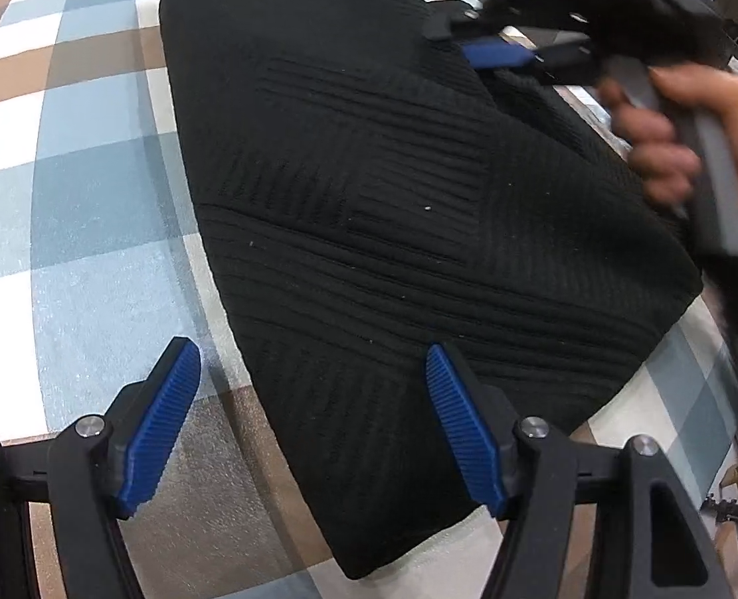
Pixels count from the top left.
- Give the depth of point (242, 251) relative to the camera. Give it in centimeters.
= 15
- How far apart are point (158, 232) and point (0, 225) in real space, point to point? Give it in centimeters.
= 8
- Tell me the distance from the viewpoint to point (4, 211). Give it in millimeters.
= 136
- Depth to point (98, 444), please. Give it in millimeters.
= 66
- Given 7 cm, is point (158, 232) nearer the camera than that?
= No
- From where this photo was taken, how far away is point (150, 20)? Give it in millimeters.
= 241
